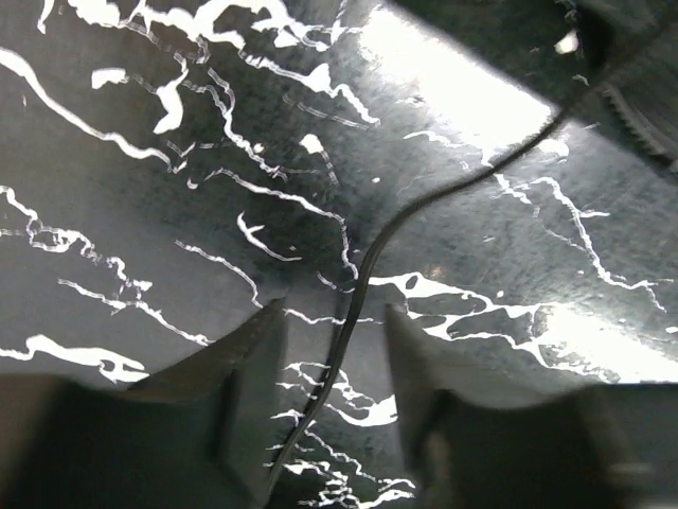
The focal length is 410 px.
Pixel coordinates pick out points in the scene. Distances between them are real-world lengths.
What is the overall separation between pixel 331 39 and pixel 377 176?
4.7 cm

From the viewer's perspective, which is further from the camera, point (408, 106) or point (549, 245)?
point (549, 245)

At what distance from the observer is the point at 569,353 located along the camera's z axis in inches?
7.19

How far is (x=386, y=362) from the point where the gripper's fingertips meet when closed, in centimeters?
4.4

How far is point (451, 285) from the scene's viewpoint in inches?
6.55

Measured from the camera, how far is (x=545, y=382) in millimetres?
188

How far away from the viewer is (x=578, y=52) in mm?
136

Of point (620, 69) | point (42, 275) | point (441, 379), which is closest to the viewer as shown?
point (441, 379)

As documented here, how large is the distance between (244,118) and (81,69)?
0.172 feet

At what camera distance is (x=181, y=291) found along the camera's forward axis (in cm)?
16.0

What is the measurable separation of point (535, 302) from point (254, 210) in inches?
4.73

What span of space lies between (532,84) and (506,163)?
1.07 inches

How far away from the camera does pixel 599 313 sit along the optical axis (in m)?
0.18

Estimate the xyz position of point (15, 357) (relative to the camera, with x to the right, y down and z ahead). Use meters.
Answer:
(-0.133, 0.041, 0.167)

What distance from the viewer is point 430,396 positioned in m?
0.07

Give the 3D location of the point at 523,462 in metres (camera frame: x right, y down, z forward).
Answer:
(0.019, 0.021, 0.042)

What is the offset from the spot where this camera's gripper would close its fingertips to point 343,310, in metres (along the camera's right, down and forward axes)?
(0.003, 0.002, 0.018)

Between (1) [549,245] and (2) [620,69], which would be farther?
(1) [549,245]

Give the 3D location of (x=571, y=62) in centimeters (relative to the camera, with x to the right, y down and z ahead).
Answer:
(7.8, -6.6, 13.7)

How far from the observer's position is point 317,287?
0.16 metres

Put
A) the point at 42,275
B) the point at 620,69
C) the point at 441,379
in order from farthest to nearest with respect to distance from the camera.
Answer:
the point at 42,275 > the point at 620,69 > the point at 441,379

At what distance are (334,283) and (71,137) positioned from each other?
0.343ft

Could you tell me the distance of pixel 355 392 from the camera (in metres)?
0.18

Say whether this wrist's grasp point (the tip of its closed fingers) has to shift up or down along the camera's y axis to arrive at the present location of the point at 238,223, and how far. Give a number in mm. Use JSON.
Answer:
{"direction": "up", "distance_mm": 32}

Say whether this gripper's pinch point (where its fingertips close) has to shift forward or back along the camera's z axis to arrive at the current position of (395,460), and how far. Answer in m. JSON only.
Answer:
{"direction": "back", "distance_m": 0.045}

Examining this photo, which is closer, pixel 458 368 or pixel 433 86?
pixel 458 368

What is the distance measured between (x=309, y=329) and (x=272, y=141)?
0.08 m
